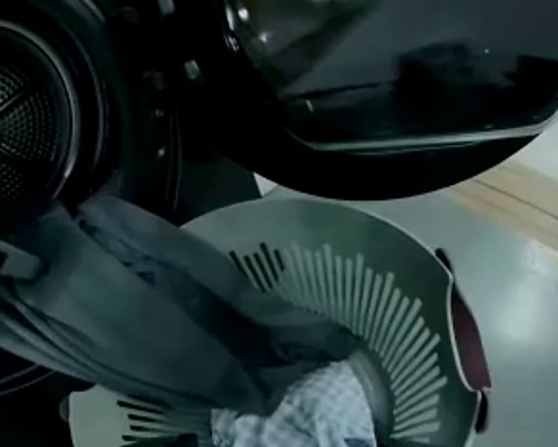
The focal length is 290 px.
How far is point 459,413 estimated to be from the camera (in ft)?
0.48

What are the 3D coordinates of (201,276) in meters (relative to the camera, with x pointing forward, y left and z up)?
(0.354, 0.098, -0.064)

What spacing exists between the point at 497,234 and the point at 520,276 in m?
0.12

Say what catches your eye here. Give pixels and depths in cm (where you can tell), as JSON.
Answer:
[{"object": "round grey basket", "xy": [308, 230], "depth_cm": 32.4}, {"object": "checked cloth", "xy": [293, 432], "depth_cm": 30.3}, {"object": "grey garment", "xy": [138, 325]}]

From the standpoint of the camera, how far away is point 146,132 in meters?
0.32

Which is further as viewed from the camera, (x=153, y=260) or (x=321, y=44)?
(x=153, y=260)

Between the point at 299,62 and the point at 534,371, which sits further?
the point at 534,371

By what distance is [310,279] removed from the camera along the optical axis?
1.270 feet

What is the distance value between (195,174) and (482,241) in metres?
0.59

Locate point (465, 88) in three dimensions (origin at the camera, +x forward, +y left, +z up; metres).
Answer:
(0.264, -0.184, 0.147)

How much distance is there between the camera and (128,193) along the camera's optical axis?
327 millimetres

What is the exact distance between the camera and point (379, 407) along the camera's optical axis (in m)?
0.36

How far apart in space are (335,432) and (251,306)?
213 mm

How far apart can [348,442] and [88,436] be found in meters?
0.30

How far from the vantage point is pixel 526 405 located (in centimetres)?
30.5

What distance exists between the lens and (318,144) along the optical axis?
10.42 inches

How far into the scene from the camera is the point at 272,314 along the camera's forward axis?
0.43m
